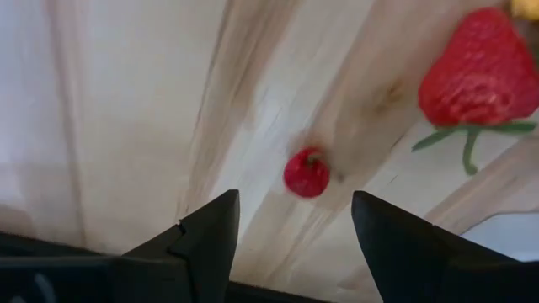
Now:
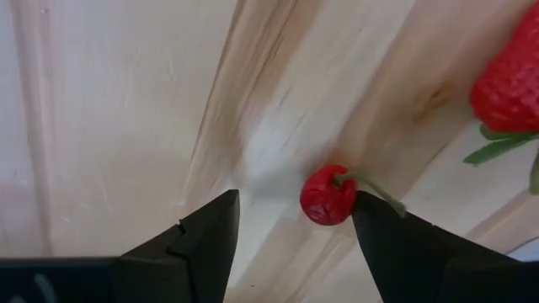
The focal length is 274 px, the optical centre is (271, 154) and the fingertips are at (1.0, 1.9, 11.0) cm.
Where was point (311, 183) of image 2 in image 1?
[291, 165]
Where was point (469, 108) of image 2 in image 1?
[421, 103]
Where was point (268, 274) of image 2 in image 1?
[262, 240]
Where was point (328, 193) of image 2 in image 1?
[304, 172]
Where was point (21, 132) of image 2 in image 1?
[58, 122]
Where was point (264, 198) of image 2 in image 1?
[255, 174]
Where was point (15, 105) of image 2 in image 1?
[53, 100]
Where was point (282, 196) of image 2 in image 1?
[269, 173]
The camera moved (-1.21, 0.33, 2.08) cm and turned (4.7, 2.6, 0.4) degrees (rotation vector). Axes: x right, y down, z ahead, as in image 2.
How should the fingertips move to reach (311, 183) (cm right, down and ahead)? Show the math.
Same point in image 1: (291, 165)
Lens distortion: small
Without the rotation = (291, 165) rotated by (-4.7, -2.6, -0.4) degrees = (279, 187)
Disparity in x = 279 - 311 = -32 px
Pixels from centre = 279 - 271 = 8 px
Depth = (focal length × move right - pixels from centre × move ahead) / disparity = (274 × (-1.21) - 8 × 2.08) / (-32) = (-331.54 - 16.64) / (-32) = -348.18 / (-32) = 10.9 cm
Right of the camera = (x - centre x) × depth / focal length = (311 - 271) × 10.9 / 274 = 1.6 cm
Down from the camera = (y - centre y) × depth / focal length = (183 - 154) × 10.9 / 274 = 1.2 cm
Offset = (right, down, depth) - fingertips = (1.6, 1.2, 10.9) - (1.0, 1.9, 11.0) = (0.6, -0.7, -0.1) cm
Between the fingers? yes
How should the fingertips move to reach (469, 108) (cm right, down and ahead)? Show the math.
Same point in image 1: (421, 103)
Lens distortion: small
Without the rotation = (421, 103) rotated by (-4.7, -2.6, -0.4) degrees = (403, 126)
Disparity in x = 403 - 469 = -66 px
Pixels from centre = 403 - 271 = 132 px
Depth = (focal length × move right - pixels from centre × move ahead) / disparity = (274 × (-1.21) - 132 × 2.08) / (-66) = (-331.54 - 274.56) / (-66) = -606.1 / (-66) = 9.2 cm
Right of the camera = (x - centre x) × depth / focal length = (469 - 271) × 9.2 / 274 = 6.6 cm
Down from the camera = (y - centre y) × depth / focal length = (108 - 154) × 9.2 / 274 = -1.5 cm
Offset = (right, down, depth) - fingertips = (6.6, -1.5, 9.2) - (1.0, 1.9, 11.0) = (5.6, -3.4, -1.8) cm
Between the fingers? no
